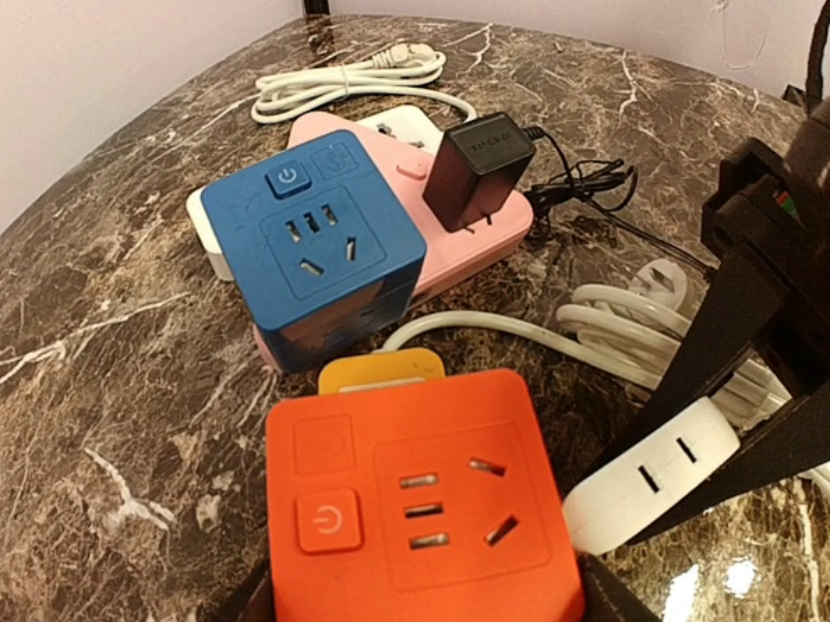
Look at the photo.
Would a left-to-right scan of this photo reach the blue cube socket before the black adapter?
Yes
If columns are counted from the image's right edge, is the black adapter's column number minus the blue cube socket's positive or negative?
Negative
